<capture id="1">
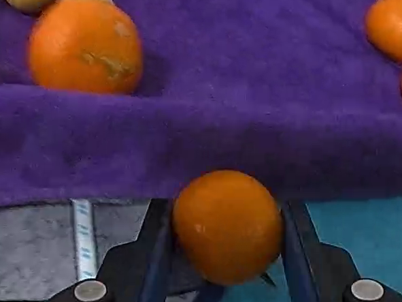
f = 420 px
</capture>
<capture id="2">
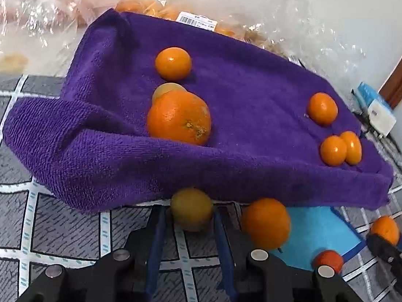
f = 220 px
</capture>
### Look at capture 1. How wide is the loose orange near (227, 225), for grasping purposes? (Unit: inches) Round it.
1 inch.

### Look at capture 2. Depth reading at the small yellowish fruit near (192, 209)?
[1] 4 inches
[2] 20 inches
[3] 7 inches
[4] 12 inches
1

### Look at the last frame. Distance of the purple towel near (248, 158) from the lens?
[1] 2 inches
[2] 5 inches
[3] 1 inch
2

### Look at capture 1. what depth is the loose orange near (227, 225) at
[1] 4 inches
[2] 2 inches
1

